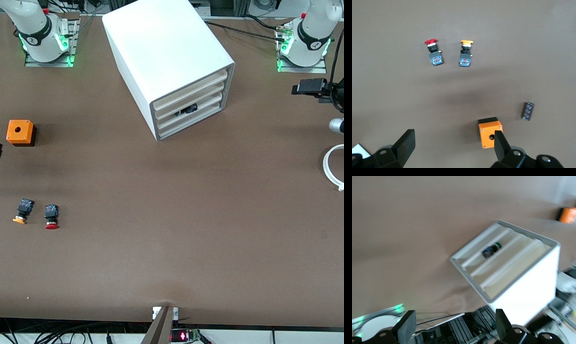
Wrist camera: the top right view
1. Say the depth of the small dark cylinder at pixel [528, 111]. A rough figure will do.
48 centimeters, roughly.
